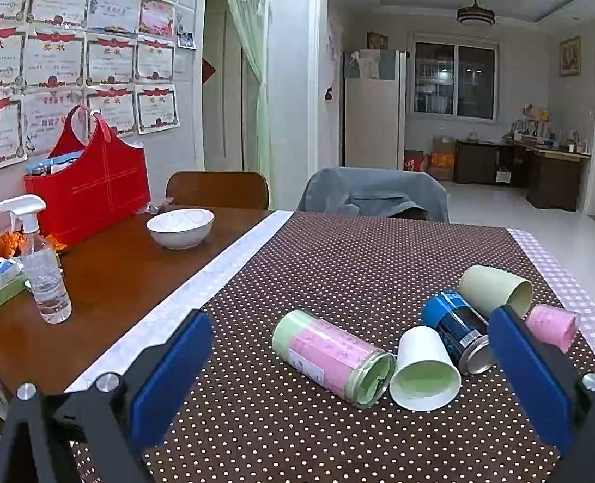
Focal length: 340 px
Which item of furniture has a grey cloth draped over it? A chair
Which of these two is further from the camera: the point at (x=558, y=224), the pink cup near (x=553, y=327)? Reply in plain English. When the point at (x=558, y=224) and the pink cup near (x=553, y=327) are compared by camera distance, the farther is the point at (x=558, y=224).
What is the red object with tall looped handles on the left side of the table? It is a red bag.
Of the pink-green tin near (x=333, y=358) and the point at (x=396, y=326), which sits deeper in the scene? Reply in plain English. Comparing how far the pink-green tin near (x=333, y=358) and the point at (x=396, y=326) are from the camera, the farther is the point at (x=396, y=326).
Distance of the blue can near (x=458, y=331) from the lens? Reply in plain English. The depth at the blue can near (x=458, y=331) is 35.0 cm.
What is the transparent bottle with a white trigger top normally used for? Spraying liquid
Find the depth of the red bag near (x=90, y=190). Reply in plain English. The photo places the red bag near (x=90, y=190) at a depth of 81.4 cm.
